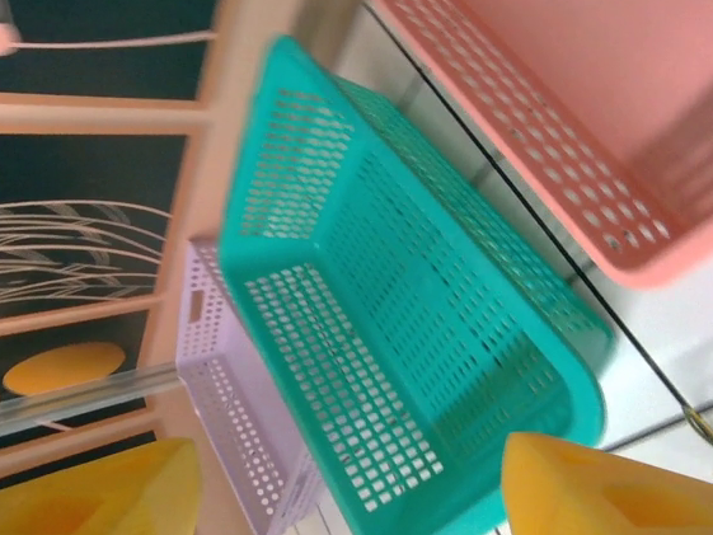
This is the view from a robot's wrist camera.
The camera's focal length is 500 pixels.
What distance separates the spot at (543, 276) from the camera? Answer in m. The distance between the lens and the spot at (543, 276) is 0.313 m.
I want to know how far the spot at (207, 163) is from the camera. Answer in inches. Looking through the camera, the spot at (207, 163) is about 22.5 in away.
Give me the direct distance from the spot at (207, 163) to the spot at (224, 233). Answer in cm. A string stretched from the spot at (207, 163) to the spot at (224, 233) would measure 11.4 cm.
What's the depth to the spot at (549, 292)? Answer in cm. Relative to the camera, the spot at (549, 292) sits at a depth of 29.9 cm.
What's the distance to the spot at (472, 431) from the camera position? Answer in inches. The spot at (472, 431) appears at a camera distance of 16.4 in.
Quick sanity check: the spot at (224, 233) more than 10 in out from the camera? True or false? True.
